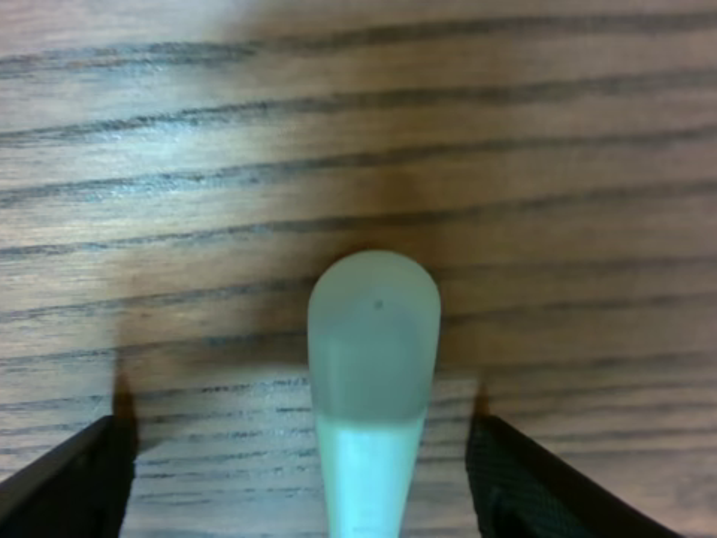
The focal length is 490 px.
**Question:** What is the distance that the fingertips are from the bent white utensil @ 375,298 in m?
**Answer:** ~0.038 metres

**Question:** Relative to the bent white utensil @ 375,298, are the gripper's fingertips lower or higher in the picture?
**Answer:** lower

